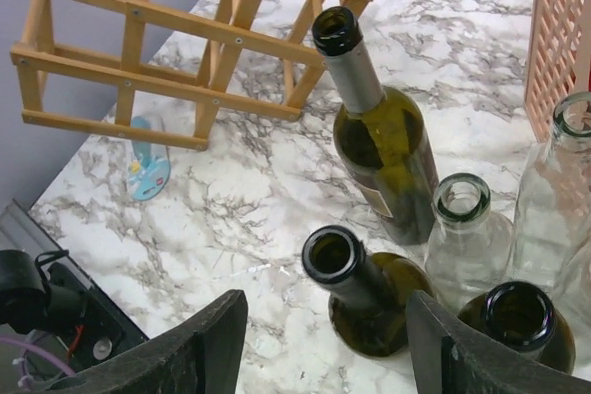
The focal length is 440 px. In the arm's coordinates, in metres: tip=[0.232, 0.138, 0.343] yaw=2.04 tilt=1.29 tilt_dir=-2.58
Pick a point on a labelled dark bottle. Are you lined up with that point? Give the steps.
Labelled dark bottle: at (513, 314)
Going straight down, the gripper lands at: (438, 382)
Error right in the image ≈ 0.062 m
Error up in the image ≈ -0.001 m
Image right, in the arm's axes = (cos(yaw), sin(yaw)) = (cos(2.04), sin(2.04)) = (-0.452, 0.892)
Image up, in the arm's axes = (-sin(yaw), cos(yaw)) = (-0.892, -0.452)
Move = error right × image right + error up × image up = 0.062 × (-0.452, 0.892) + (-0.001) × (-0.892, -0.452) = (-0.027, 0.056) m
Target = tip + move = (0.232, 0.138) + (-0.027, 0.056) = (0.205, 0.194) m
Distance to move = √((-0.027)² + 0.056²) = 0.062 m
Lined up (within 0.02 m)? 0.062 ≥ 0.02, so no
